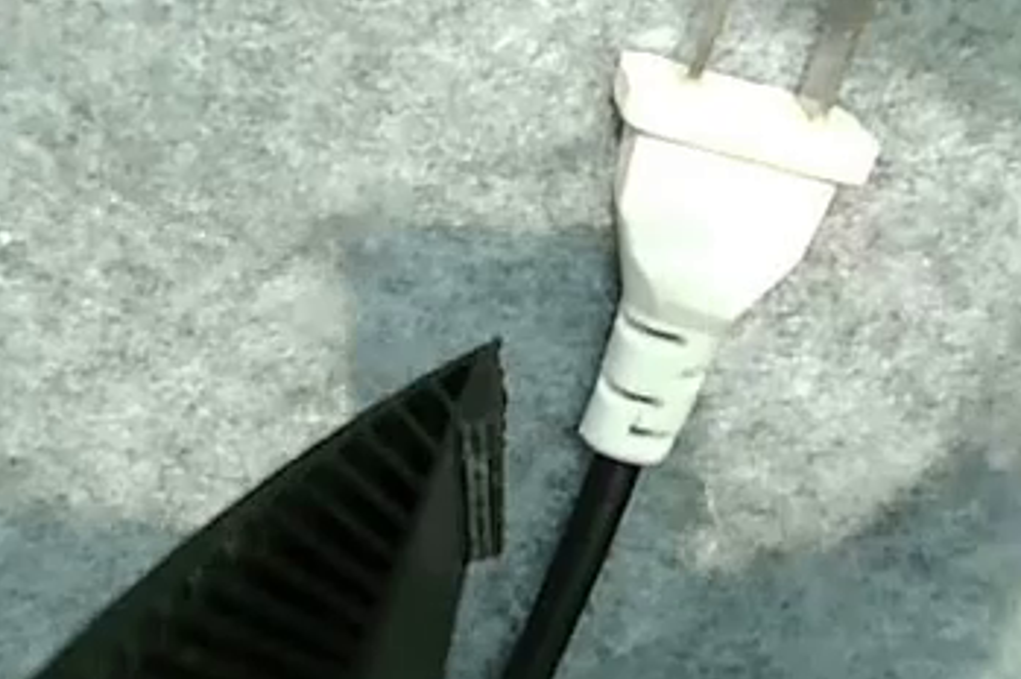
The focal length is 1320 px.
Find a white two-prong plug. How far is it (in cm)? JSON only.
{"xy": [732, 165], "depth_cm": 13.0}
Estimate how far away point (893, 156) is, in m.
0.134
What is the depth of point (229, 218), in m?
0.131
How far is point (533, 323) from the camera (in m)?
0.137
